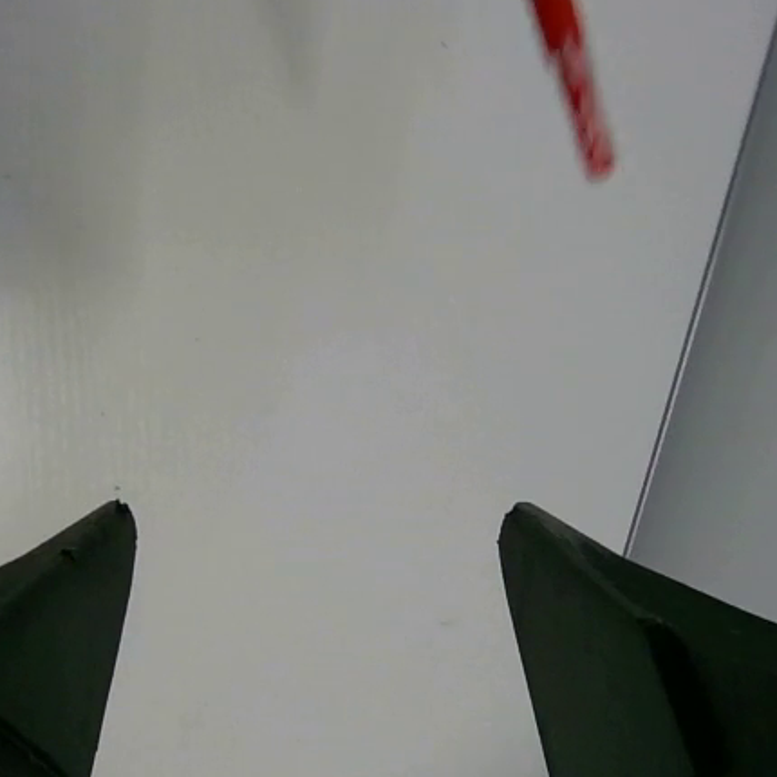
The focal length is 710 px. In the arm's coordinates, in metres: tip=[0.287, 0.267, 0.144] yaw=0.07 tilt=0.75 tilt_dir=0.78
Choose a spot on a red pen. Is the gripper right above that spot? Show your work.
Red pen: pixel (564, 49)
Where the gripper would land: (74, 336)
Error right in the image ~ 0.087 m
Error up in the image ~ 0.093 m
Image right, in the arm's axes = (cos(yaw), sin(yaw)) = (cos(0.07), sin(0.07)) = (0.998, 0.070)
Image up, in the arm's axes = (-sin(yaw), cos(yaw)) = (-0.070, 0.998)
Move = error right * image right + error up * image up = 0.087 * (0.998, 0.070) + 0.093 * (-0.070, 0.998) = (0.080, 0.099) m
Target = tip + move = (0.287, 0.267) + (0.080, 0.099) = (0.367, 0.366) m
Distance to move = sqrt(0.080**2 + 0.099**2) = 0.127 m
Lined up (within 0.02 m)? 0.127 >= 0.02, so no
